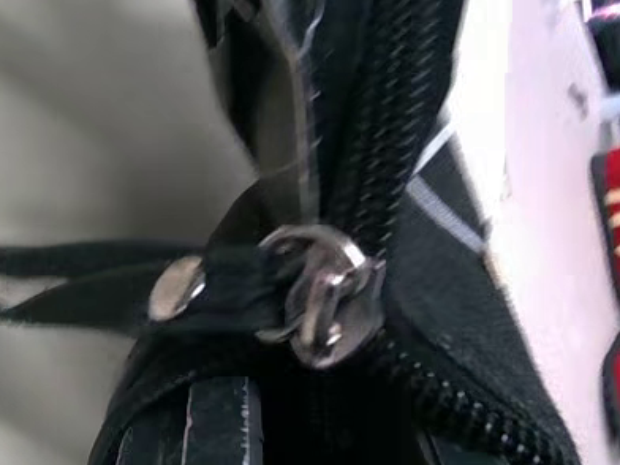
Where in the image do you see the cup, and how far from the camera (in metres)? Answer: No cup in view, so I can't say.
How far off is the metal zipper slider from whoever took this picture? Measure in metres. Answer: 0.064 m
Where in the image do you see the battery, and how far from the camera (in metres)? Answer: This photo doesn't show any battery.
